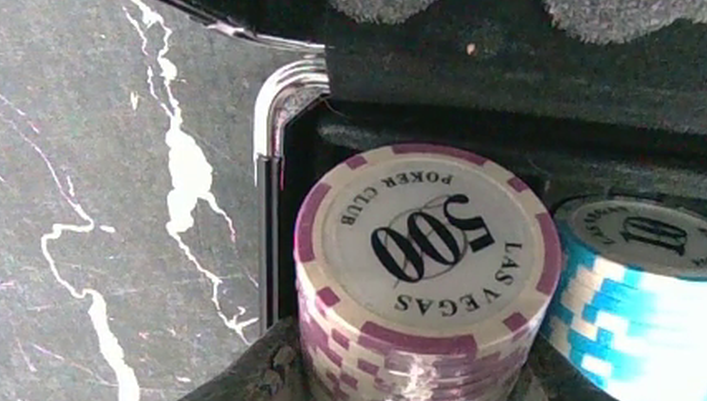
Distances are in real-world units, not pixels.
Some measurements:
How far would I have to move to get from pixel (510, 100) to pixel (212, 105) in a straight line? Straight line: 0.079 meters.
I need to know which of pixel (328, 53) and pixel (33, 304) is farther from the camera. That's pixel (33, 304).
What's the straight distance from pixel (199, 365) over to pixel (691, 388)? About 0.132 meters apart.
